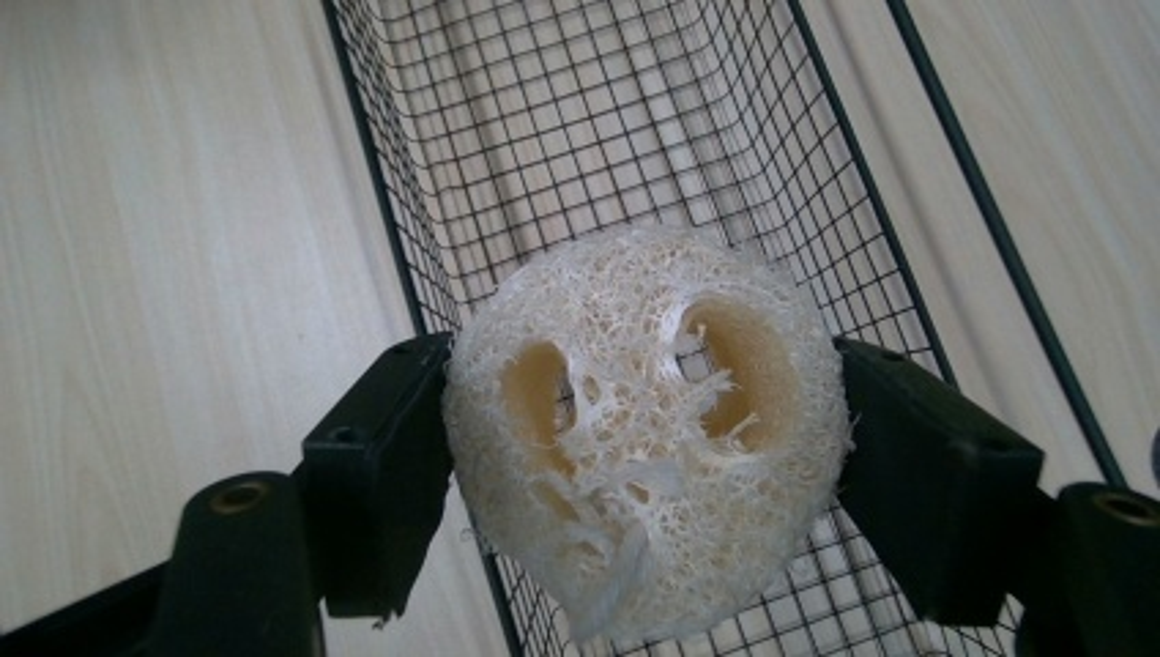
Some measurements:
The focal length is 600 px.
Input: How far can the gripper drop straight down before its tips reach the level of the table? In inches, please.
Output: 5.5 in
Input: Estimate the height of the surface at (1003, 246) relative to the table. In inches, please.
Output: 0.0 in
